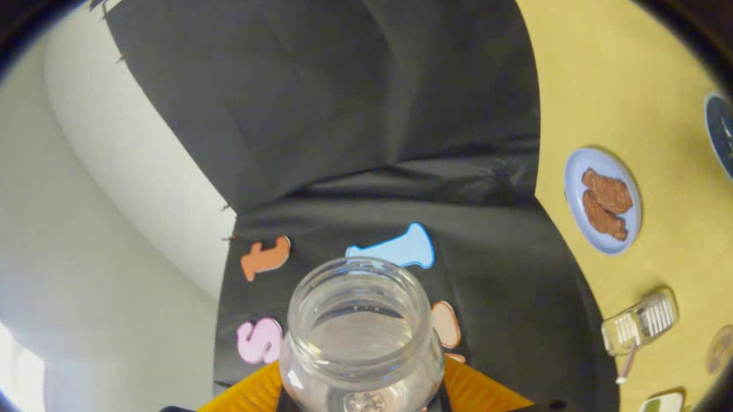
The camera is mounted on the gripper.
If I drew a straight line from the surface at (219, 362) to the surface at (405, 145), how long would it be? They're about 125.2 cm apart.
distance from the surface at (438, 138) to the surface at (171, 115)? Just about 103.9 cm.
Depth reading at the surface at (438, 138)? I'd say 101.1 cm.
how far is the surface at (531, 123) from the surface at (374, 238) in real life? Around 78.2 cm, point to point.
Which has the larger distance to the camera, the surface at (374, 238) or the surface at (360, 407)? My answer is the surface at (374, 238).
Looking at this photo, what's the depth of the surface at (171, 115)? Looks like 82.5 cm.
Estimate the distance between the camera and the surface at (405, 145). I'd say 105.7 cm.
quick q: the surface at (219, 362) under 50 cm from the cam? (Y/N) N
